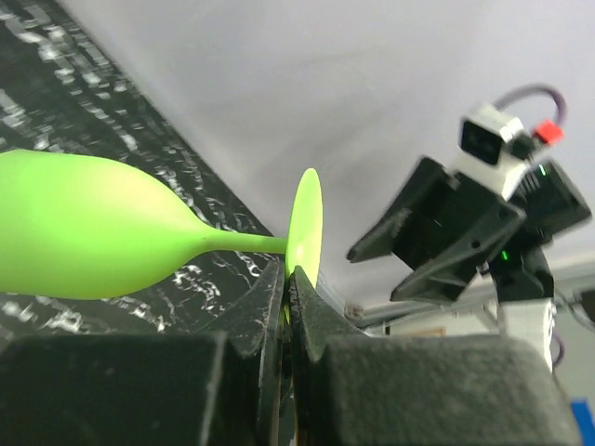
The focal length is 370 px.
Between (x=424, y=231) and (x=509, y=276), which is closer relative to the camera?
(x=424, y=231)

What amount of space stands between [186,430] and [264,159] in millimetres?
715

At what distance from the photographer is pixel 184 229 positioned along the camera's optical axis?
0.177 meters

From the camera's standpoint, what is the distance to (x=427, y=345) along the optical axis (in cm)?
3.3

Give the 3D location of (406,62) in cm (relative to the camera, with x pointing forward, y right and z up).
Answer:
(55.7, 17.8, 25.1)

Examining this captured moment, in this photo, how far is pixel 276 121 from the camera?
66.9cm

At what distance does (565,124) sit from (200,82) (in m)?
0.613

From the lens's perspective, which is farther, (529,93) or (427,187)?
(529,93)

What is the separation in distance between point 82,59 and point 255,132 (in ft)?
0.984

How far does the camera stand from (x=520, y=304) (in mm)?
410

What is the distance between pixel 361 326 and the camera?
966mm

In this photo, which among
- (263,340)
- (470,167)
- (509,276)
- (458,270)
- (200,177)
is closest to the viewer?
(263,340)

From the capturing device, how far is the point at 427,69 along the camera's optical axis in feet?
1.832

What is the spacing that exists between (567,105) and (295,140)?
441 mm

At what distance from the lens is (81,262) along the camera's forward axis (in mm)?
156

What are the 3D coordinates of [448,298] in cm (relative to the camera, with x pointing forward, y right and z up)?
(32.5, 14.1, -6.6)

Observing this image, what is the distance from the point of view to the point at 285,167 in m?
0.734

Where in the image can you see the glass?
[85,237]
